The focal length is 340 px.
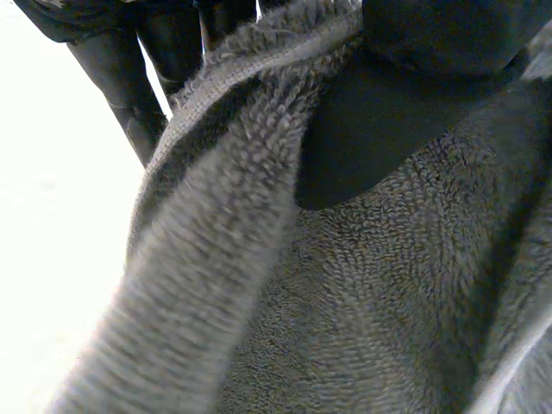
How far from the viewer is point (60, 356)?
0.48 metres

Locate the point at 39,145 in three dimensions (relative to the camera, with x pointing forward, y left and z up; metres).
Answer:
(0.509, 0.360, 0.098)

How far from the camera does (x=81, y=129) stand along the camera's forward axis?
544 millimetres

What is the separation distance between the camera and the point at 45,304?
48.1cm

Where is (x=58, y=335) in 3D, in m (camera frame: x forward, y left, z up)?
(0.483, 0.315, -0.182)

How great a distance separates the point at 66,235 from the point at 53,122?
7.10 inches

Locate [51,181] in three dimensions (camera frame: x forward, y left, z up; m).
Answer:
(0.510, 0.342, 0.043)

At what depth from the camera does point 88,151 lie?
0.54 metres

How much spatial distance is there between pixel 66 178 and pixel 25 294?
0.18 meters

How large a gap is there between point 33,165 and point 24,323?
22.7 centimetres

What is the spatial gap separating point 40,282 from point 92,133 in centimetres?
24.3

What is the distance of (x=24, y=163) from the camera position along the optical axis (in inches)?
19.48

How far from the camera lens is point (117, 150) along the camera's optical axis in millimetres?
567

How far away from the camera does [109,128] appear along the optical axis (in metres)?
0.56

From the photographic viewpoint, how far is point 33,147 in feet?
1.65

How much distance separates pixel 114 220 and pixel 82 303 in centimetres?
13.4

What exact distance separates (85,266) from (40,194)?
0.13m

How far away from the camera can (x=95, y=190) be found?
21.25 inches
